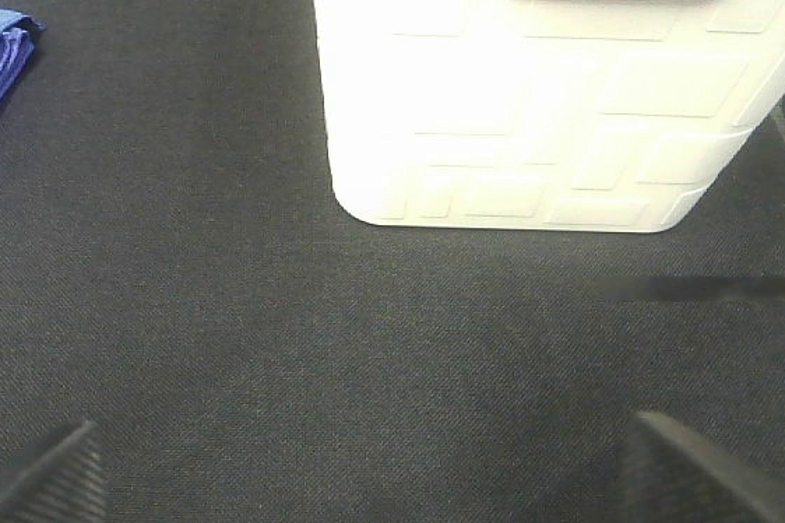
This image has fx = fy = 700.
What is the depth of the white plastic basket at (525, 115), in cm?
31.8
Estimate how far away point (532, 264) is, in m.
0.408
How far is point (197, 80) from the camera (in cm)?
49.2
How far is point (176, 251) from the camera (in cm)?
40.9
